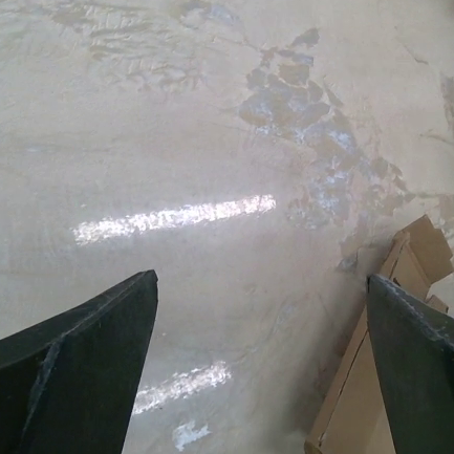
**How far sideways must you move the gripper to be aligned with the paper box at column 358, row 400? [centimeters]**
5.6 right

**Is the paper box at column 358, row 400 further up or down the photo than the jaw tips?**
down

